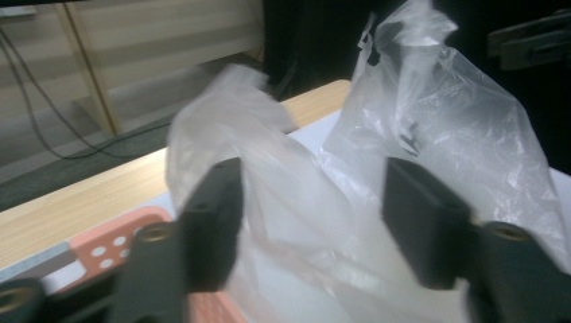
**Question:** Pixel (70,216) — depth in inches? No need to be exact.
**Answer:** 13

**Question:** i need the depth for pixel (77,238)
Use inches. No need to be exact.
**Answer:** 8

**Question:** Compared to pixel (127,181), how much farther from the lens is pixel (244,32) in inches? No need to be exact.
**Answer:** 50

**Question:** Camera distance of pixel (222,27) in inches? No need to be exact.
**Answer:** 61

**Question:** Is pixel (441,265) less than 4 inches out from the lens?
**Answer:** Yes.

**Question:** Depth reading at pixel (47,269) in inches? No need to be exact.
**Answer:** 8

